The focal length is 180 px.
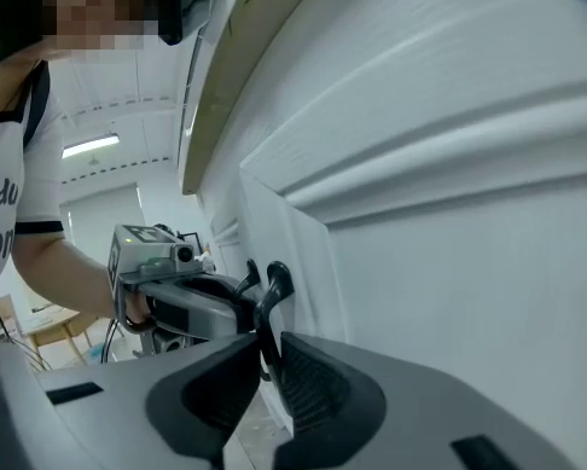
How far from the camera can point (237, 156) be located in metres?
0.178

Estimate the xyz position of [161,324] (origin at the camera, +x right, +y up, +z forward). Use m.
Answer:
(-0.113, -0.077, 0.123)

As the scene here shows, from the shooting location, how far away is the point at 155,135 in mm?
2410

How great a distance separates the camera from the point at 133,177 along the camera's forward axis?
9.349 ft

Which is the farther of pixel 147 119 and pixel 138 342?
pixel 147 119

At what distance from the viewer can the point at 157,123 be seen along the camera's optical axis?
216.8cm

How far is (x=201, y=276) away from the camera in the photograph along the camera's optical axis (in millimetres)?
187

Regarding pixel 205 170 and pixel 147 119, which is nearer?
pixel 205 170

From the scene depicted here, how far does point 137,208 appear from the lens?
286.2cm

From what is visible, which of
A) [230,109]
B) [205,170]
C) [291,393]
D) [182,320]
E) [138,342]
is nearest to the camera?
[291,393]

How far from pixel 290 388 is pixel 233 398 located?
1.32 inches

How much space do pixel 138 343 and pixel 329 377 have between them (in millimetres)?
1889

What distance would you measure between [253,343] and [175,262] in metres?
0.139

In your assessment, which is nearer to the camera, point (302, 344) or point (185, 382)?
point (185, 382)

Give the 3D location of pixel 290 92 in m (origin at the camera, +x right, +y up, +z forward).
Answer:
(0.000, 0.090, 0.100)

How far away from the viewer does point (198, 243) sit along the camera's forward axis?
3.277m

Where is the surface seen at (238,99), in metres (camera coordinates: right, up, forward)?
(-0.051, 0.133, 0.150)

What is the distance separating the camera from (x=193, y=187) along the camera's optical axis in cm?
34.6

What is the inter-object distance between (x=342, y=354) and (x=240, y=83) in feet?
0.692

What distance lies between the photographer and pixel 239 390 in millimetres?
75

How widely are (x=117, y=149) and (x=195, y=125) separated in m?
3.824

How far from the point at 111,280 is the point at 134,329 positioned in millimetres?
60

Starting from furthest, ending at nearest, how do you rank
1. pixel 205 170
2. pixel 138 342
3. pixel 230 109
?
1. pixel 138 342
2. pixel 205 170
3. pixel 230 109
